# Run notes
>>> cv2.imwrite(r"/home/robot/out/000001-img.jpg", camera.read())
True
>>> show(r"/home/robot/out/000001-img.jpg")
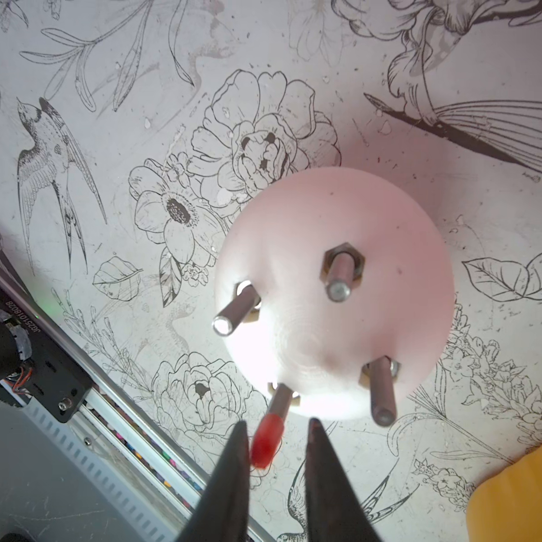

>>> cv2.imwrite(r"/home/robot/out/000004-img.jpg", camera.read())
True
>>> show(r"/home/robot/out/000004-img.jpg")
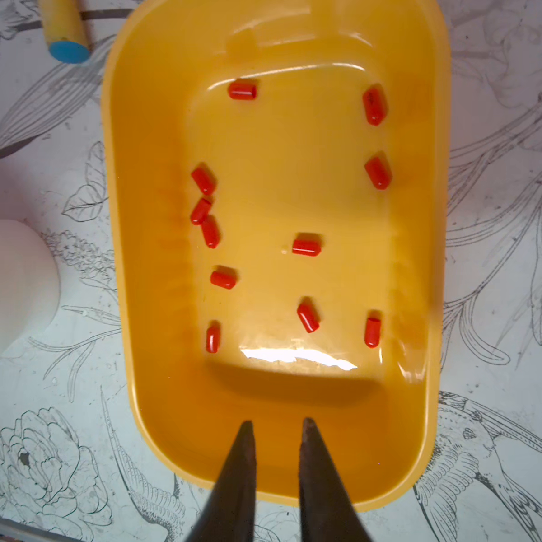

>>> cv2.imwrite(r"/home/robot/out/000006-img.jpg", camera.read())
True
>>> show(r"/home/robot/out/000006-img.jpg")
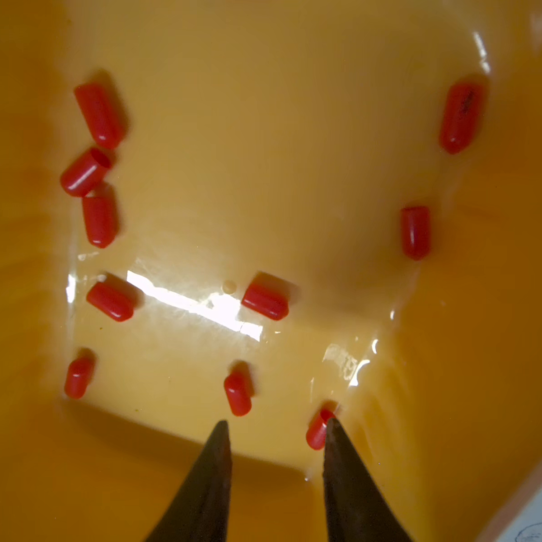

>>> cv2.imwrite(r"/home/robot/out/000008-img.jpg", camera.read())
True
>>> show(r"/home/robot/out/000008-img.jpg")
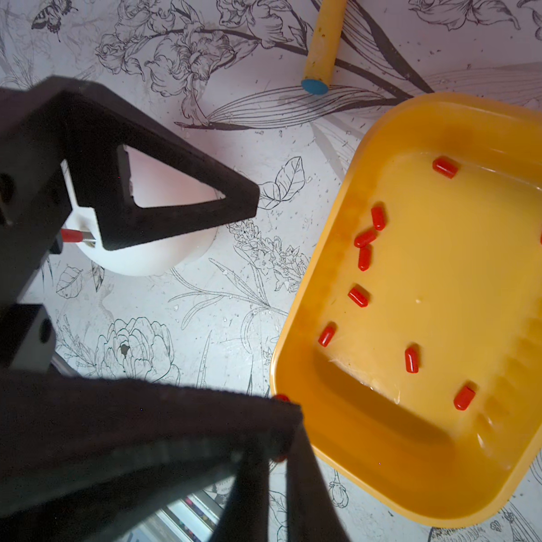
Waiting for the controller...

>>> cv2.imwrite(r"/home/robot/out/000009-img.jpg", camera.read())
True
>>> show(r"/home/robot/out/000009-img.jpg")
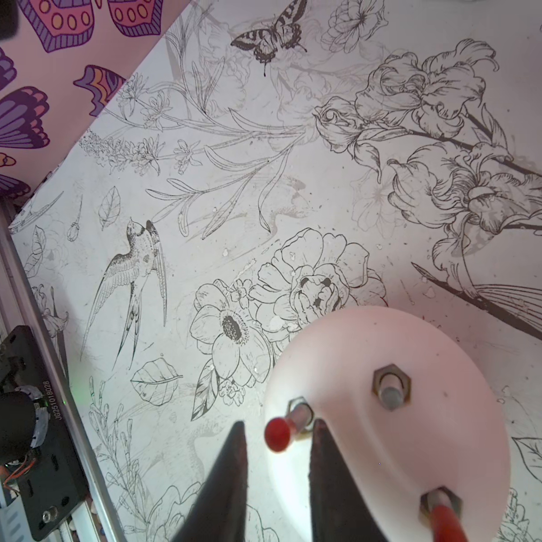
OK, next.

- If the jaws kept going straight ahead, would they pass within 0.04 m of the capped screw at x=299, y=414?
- yes
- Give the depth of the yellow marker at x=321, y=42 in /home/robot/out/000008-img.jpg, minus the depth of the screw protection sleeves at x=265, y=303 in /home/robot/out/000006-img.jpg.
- 0.136 m
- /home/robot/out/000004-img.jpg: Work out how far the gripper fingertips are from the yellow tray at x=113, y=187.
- 0.142 m
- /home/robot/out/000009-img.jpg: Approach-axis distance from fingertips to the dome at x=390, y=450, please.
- 0.008 m
